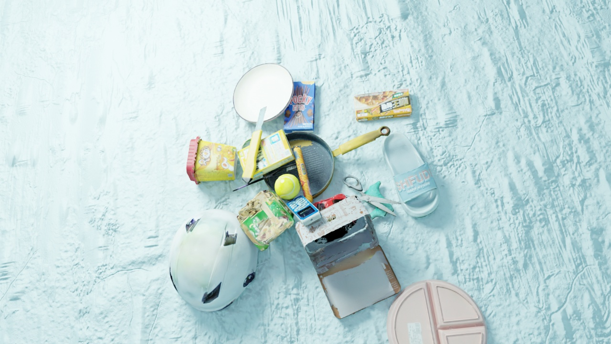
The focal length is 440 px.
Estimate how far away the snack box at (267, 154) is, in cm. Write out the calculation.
Endpoints: (240, 163), (290, 145)
Physical span ~ 14.2 cm
Span in pixels = sqrt((290 - 240)**2 + (163 - 145)**2) = 53 px
Depth = focal length * physical span / span in pixels = 440 * 14.2 / 53 = 117.9 cm
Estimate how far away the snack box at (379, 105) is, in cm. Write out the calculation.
Endpoints: (354, 108), (410, 102)
Physical span ~ 15.8 cm
Span in pixels = sqrt((410 - 354)**2 + (108 - 102)**2) = 56 px
Depth = focal length * physical span / span in pixels = 440 * 15.8 / 56 = 124.1 cm
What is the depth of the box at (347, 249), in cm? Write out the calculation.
Endpoints: (324, 201), (371, 305)
Physical span ~ 27.9 cm
Span in pixels = sqrt((371 - 324)**2 + (305 - 201)**2) = 114 px
Depth = focal length * physical span / span in pixels = 440 * 27.9 / 114 = 107.7 cm
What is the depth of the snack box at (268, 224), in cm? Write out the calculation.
Endpoints: (246, 235), (283, 202)
Physical span ~ 12.5 cm
Span in pixels = sqrt((283 - 246)**2 + (235 - 202)**2) = 50 px
Depth = focal length * physical span / span in pixels = 440 * 12.5 / 50 = 110.0 cm
